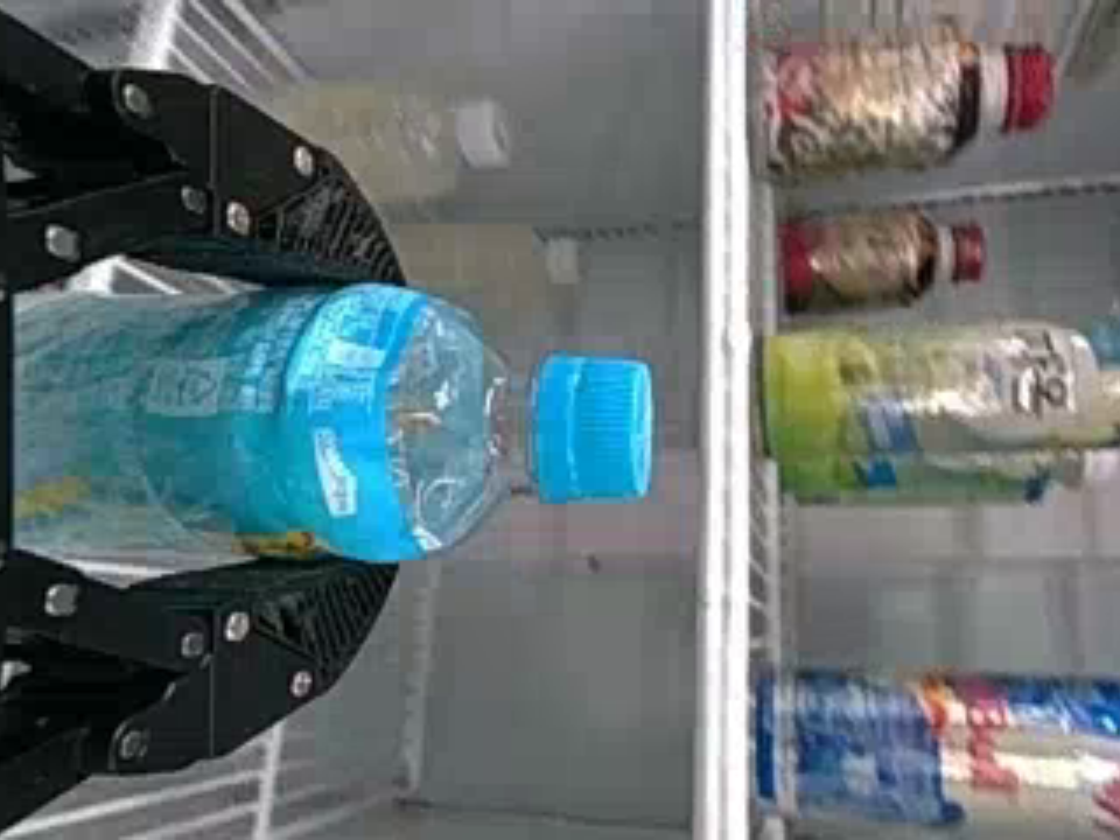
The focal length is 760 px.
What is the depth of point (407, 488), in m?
0.155
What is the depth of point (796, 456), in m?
0.318
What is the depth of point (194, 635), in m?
0.114
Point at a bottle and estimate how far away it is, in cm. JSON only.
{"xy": [869, 257], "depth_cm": 47.6}
